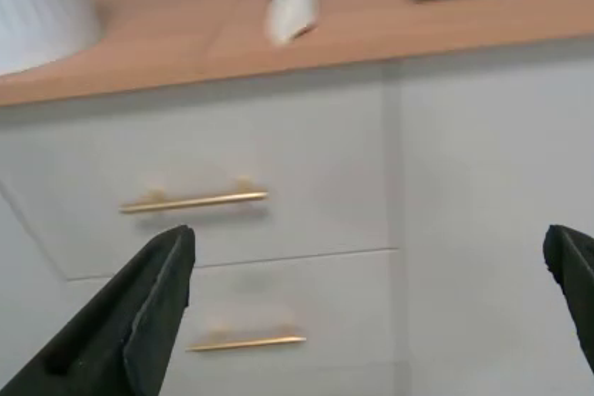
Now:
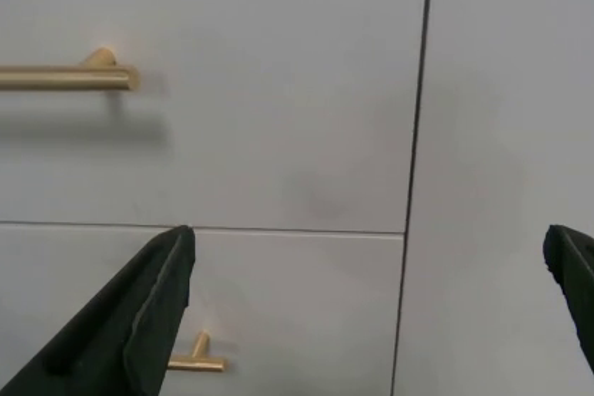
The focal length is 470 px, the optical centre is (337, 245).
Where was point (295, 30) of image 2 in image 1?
[332, 163]
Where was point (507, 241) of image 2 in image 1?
[452, 246]
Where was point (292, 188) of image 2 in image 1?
[333, 233]
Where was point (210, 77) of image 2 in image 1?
[292, 187]
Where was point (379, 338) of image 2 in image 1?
[388, 313]
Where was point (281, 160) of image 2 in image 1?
[327, 220]
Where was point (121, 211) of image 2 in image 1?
[241, 257]
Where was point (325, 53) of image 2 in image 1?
[347, 170]
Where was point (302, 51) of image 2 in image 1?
[336, 171]
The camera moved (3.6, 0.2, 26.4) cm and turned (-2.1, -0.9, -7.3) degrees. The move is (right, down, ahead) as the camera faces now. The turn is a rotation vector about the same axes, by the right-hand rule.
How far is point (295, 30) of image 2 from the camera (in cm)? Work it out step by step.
In image 1: (332, 163)
Lens distortion: small
Without the rotation = (332, 163) rotated by (2.1, 0.9, 7.3) degrees = (351, 146)
Shift in y = 146 - 30 = 116 px
Pixels from centre = 146 - 245 = -99 px
Depth = (focal length * move down - pixels from centre * move ahead) / shift = (470 * 0.2 - (-99) * 26.4) / 116 = (94 - (-2613.6)) / 116 = 2707.6 / 116 = 23.3 cm
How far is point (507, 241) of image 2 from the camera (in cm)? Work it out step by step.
In image 1: (452, 246)
Lens distortion: small
Without the rotation = (452, 246) rotated by (2.1, 0.9, 7.3) degrees = (460, 244)
Shift in x = 460 - 507 = -47 px
Pixels from centre = 460 - 337 = 123 px
Depth = (focal length * move right - pixels from centre * move ahead) / shift = (470 * 3.6 - 123 * 26.4) / (-47) = (1692 - 3247.2) / (-47) = -1555.2 / (-47) = 33.1 cm
